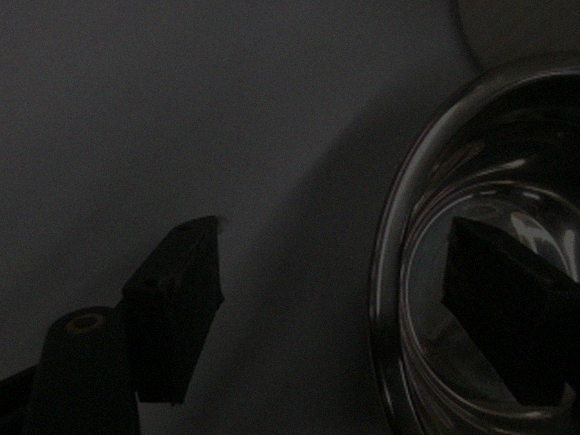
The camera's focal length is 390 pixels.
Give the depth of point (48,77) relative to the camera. 121 millimetres
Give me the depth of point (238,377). 122 millimetres
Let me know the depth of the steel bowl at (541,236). 127 millimetres
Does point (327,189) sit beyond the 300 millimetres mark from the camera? no
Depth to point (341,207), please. 135 millimetres
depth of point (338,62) 141 millimetres
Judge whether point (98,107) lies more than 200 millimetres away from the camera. no
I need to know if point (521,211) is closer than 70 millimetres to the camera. no
